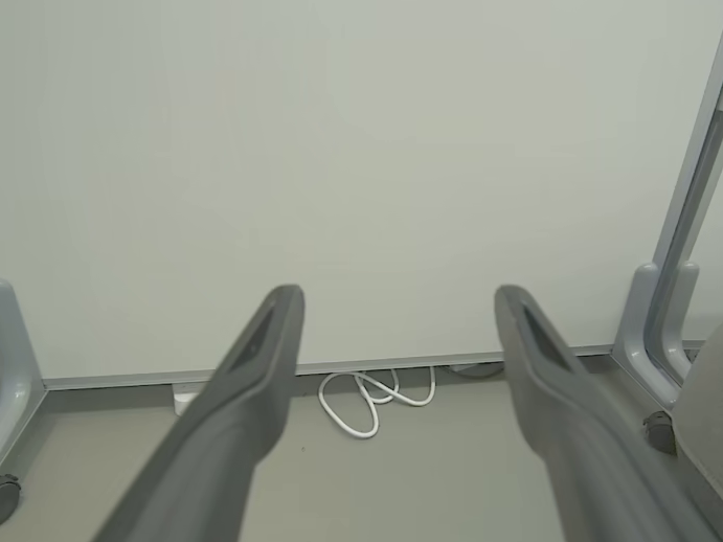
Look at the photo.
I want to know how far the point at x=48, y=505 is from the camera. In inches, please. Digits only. 26.8
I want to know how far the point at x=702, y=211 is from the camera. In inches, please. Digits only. 30.0
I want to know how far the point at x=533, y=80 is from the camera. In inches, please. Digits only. 25.4
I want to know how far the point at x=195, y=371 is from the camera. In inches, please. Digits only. 31.5
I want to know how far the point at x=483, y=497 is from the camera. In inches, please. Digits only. 27.1
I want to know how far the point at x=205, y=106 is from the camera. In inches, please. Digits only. 24.6
